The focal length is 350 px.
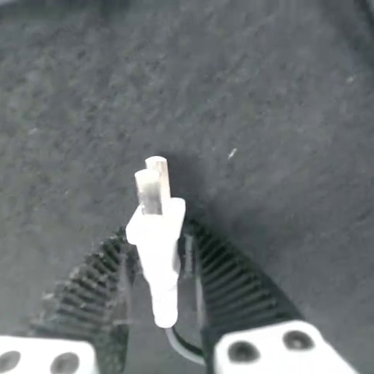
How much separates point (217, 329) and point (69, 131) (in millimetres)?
71

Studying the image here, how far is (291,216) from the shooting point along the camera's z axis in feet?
0.40

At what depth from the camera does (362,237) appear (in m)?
0.13

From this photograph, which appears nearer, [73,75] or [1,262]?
[73,75]

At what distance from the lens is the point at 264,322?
0.09m

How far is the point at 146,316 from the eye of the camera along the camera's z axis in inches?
5.66

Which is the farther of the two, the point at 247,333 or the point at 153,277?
the point at 153,277

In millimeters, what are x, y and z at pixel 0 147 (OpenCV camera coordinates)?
(-58, -12, 111)

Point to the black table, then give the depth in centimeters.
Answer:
[316, 117], 10.8 centimeters

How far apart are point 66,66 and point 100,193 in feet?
0.13

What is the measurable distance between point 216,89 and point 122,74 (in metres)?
0.03

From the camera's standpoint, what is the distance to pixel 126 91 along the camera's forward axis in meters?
0.10

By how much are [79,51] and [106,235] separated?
6.0cm

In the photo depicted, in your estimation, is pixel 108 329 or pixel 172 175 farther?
pixel 172 175

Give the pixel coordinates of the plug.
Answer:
[154, 222]

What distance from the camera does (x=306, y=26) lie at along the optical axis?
97 millimetres

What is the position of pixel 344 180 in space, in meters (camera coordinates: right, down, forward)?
(0.052, -0.002, 0.117)

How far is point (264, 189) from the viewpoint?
0.383ft

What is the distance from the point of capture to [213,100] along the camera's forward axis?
4.12 inches
